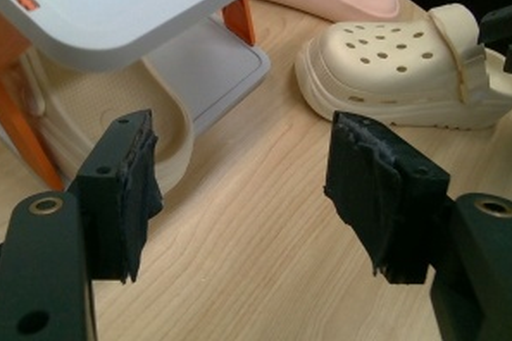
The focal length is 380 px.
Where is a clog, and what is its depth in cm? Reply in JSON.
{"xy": [404, 73], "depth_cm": 33.5}
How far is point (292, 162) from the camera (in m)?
0.33
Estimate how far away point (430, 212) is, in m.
0.07
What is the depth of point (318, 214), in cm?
31.2
